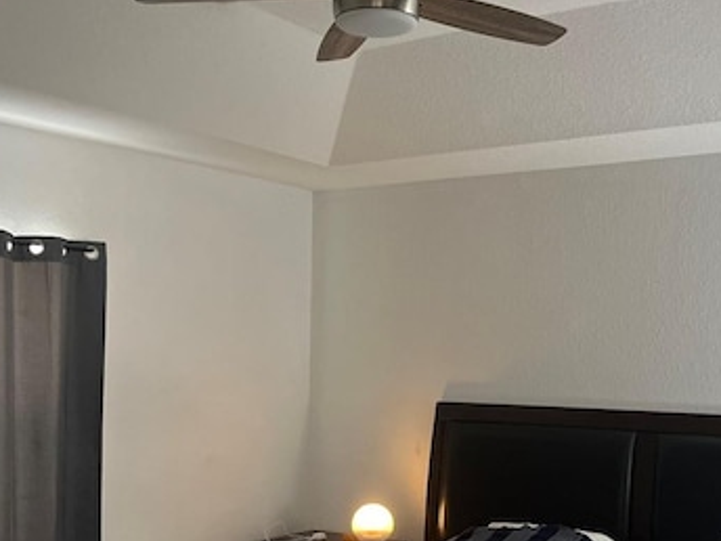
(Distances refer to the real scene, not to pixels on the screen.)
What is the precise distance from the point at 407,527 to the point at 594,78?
2287 millimetres

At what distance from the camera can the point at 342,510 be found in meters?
5.06

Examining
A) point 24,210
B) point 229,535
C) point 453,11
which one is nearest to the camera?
point 453,11

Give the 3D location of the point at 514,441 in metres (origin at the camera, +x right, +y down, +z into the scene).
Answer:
(0.66, 0.73, 4.37)

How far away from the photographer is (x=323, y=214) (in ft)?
17.3

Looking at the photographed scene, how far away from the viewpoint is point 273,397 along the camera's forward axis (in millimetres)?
5042

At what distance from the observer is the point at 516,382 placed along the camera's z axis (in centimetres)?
456

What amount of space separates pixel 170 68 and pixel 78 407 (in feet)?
4.45

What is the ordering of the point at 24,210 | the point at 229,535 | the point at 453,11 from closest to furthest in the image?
the point at 453,11 < the point at 24,210 < the point at 229,535

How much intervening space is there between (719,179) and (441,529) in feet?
6.25

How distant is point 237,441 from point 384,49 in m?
1.93

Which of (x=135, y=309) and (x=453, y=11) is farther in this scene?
(x=135, y=309)

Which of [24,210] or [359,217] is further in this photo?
[359,217]

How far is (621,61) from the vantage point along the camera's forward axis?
3634 millimetres

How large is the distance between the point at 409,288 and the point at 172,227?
1.14 metres

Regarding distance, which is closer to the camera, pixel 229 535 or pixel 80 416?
pixel 80 416

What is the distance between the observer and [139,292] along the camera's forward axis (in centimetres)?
439

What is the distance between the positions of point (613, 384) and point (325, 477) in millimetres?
1583

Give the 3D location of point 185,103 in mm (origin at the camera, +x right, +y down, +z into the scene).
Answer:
(-621, -593, 3792)

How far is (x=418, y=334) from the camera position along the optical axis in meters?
4.89

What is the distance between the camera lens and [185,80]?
3.70 meters

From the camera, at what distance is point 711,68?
3.52 meters

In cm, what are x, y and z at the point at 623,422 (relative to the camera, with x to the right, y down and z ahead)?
(107, 62, 415)
